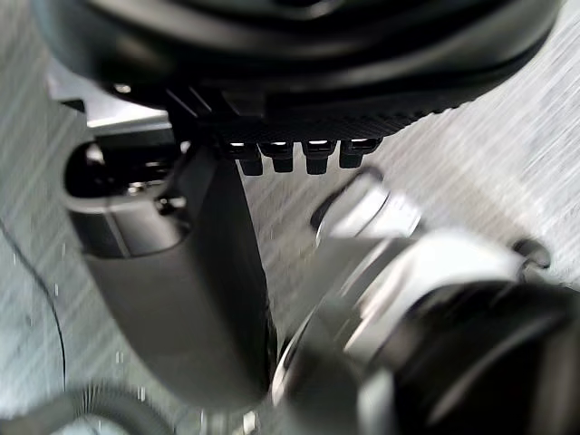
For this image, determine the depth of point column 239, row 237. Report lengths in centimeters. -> The z-distance from the camera to point column 239, row 237 is 6.5 cm.
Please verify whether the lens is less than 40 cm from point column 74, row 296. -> no
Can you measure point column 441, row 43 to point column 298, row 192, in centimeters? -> The actual distance between point column 441, row 43 and point column 298, row 192 is close to 53.0 cm.
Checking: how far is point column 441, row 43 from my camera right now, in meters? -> Along the camera's viewing axis, point column 441, row 43 is 0.043 m out.
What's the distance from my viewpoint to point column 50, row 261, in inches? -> In this image, the depth of point column 50, row 261 is roughly 26.3 in.
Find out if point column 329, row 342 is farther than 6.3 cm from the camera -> yes
